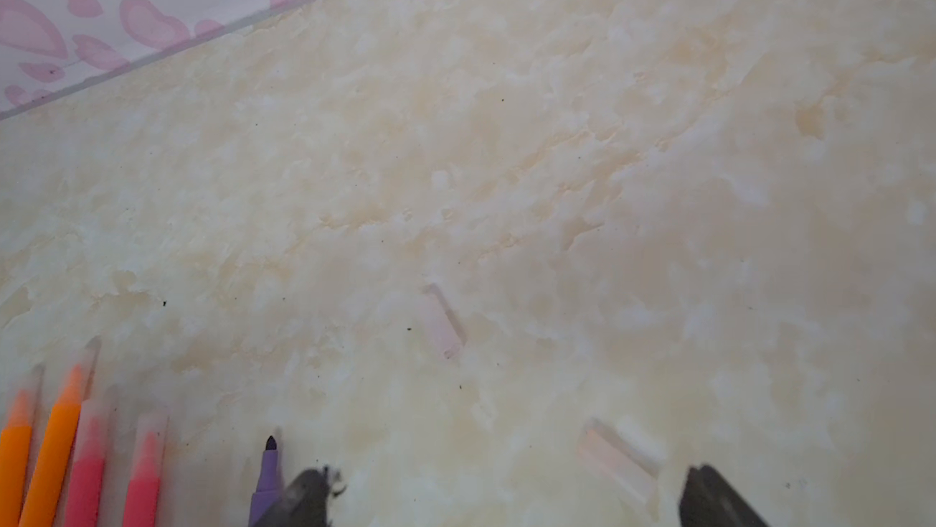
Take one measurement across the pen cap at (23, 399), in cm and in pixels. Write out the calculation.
Actual size ≈ 4.1 cm
Endpoints: (18, 425), (29, 370)
Size in pixels = √((29 - 18)² + (425 - 370)²) = 56 px
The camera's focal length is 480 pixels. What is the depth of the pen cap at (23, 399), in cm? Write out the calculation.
Distance = focal length × actual size / size in pixels = 480 × 4.1 / 56 = 35.1 cm
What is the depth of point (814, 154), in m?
0.261
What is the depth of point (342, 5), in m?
0.431
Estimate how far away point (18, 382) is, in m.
0.361
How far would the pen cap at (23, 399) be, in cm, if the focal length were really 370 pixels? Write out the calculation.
Distance = focal length × actual size / size in pixels = 370 × 4.1 / 56 = 27.1 cm
